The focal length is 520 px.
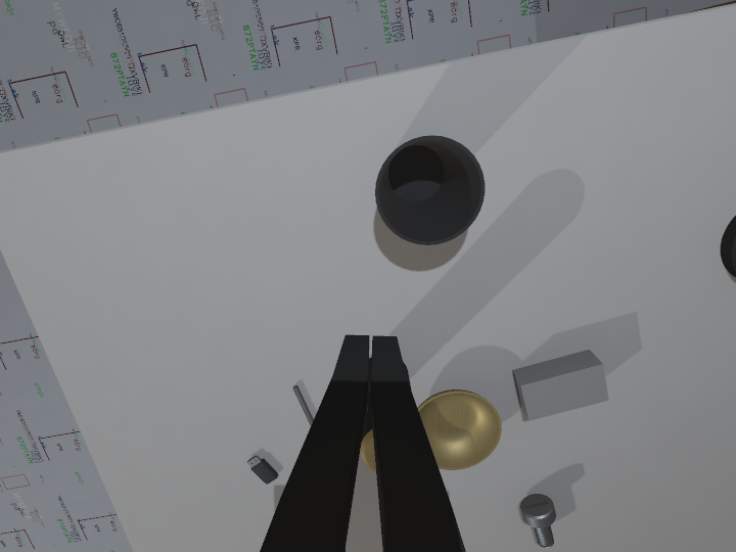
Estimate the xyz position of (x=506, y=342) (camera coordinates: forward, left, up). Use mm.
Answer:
(559, -150, -72)

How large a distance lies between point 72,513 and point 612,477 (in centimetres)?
176.1

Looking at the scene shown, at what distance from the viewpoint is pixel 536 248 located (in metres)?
0.525

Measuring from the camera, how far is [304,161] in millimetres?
492

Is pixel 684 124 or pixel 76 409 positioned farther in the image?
pixel 76 409

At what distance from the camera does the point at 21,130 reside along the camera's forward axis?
4.305ft

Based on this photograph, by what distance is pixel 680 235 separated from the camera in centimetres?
52.3

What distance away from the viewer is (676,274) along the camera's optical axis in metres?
0.537

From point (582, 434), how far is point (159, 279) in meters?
0.500

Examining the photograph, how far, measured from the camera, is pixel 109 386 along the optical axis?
56.8cm

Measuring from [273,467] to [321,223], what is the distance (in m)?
0.300

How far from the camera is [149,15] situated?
1.232 m

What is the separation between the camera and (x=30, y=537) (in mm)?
1740

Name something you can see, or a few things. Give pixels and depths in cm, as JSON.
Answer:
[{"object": "bolt", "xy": [540, 517], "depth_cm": 59.2}, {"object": "plug", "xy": [263, 469], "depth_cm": 59.8}, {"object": "block", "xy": [560, 384], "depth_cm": 54.0}, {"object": "cup", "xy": [429, 190], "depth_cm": 49.9}, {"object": "bowl", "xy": [460, 427], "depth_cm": 58.9}]

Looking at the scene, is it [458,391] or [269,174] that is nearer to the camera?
[269,174]

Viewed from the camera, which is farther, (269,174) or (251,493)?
(251,493)

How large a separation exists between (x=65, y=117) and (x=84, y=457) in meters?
1.040

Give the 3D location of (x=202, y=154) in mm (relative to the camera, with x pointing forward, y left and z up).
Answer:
(488, 156, 114)
